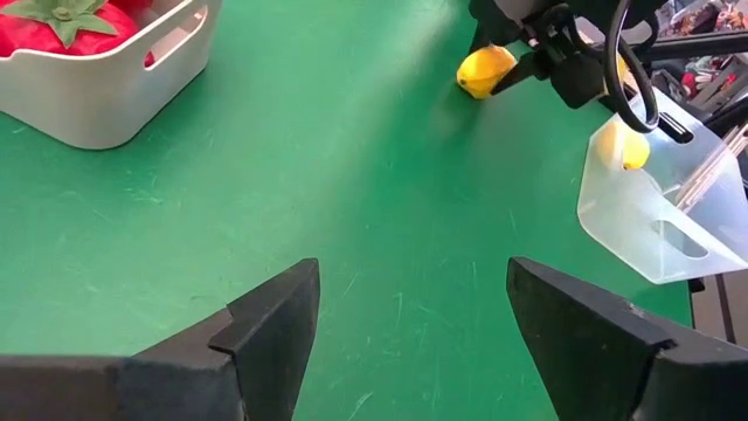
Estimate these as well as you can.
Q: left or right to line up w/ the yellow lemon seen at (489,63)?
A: right
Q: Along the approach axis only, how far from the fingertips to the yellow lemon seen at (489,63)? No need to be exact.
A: approximately 322 mm
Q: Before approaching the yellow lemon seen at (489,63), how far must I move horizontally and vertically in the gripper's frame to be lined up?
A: right 104 mm; up 69 mm
